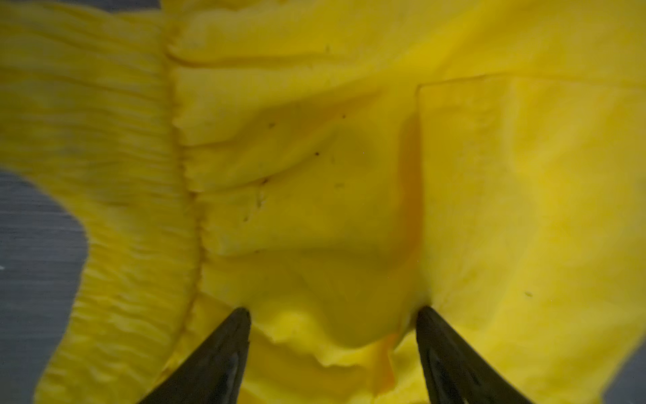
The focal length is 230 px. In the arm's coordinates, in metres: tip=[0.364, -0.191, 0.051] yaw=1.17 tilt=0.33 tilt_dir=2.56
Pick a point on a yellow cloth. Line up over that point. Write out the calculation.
Yellow cloth: pixel (330, 164)
Going straight down, the gripper lands at: (328, 324)
Error right in the image ≈ 0.002 m
Error up in the image ≈ 0.062 m
Image right, in the arm's axes = (cos(yaw), sin(yaw)) = (cos(1.17), sin(1.17)) = (0.390, 0.921)
Image up, in the arm's axes = (-sin(yaw), cos(yaw)) = (-0.921, 0.390)
Move = error right * image right + error up * image up = 0.002 * (0.390, 0.921) + 0.062 * (-0.921, 0.390) = (-0.056, 0.026) m
Target = tip + move = (0.364, -0.191) + (-0.056, 0.026) = (0.308, -0.165) m
Distance to move = sqrt((-0.056)^2 + 0.026^2) = 0.062 m
Lined up to begin with (within 0.02 m)? 0.062 >= 0.02, so no
